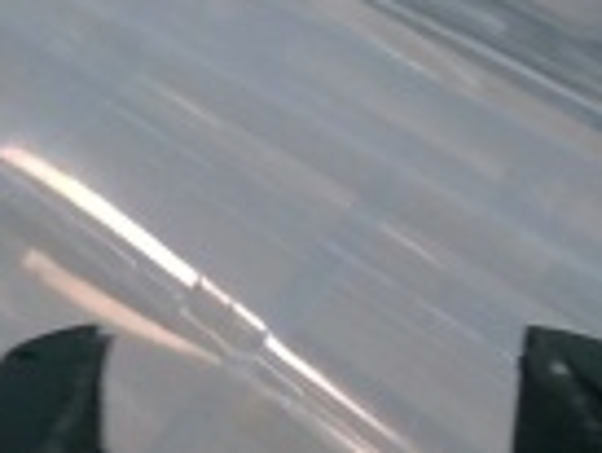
Any idea how far point (x=54, y=169) is from point (x=538, y=406) (meters)? No need to be exact. Answer in JSON.
Answer:
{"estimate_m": 0.34}
Any idea how far point (x=599, y=371) is from point (x=134, y=151) (meters)? No need to be exact. Answer in JSON.
Answer:
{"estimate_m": 0.34}
Any idea how far point (x=182, y=125) is from point (x=366, y=424) (meters)? No need to be exact. Answer in JSON.
Answer:
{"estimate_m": 0.16}
what is distance of point (x=94, y=50) to the camera
[meters] No need to be exact. Answer in JSON.
Answer:
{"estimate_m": 0.45}
